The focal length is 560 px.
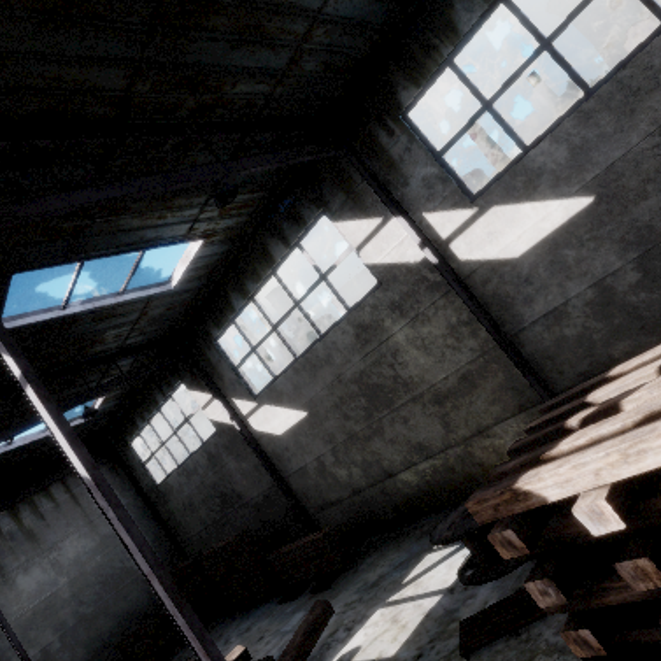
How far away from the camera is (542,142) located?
9.71 meters

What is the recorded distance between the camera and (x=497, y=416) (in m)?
11.6

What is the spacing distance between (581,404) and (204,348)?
39.7 ft

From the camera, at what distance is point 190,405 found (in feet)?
149

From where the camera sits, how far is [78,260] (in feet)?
33.1

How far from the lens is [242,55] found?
844 centimetres

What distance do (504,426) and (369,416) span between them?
3.11m

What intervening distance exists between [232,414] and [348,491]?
407 cm

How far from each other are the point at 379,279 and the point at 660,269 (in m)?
4.75

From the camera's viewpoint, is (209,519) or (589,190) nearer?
(589,190)

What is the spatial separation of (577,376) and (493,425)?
193cm

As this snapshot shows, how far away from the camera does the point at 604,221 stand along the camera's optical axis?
9591 millimetres

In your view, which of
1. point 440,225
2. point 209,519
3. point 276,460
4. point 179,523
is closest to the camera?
point 440,225

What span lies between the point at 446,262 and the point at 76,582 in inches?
658

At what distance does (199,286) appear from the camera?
1461cm

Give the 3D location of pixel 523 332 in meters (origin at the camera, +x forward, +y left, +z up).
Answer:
(10.82, -3.36, -0.09)

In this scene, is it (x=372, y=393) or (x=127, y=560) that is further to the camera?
(x=127, y=560)

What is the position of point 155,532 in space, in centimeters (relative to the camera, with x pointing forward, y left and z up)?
(2091, 699, -805)

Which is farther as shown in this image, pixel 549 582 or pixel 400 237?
pixel 400 237

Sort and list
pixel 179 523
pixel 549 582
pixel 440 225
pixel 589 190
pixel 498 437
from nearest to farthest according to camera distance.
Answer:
pixel 549 582
pixel 589 190
pixel 440 225
pixel 498 437
pixel 179 523

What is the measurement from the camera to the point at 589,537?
4550mm

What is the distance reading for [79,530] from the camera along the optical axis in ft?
63.1

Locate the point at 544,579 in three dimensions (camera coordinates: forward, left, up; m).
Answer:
(4.50, -1.62, -1.94)
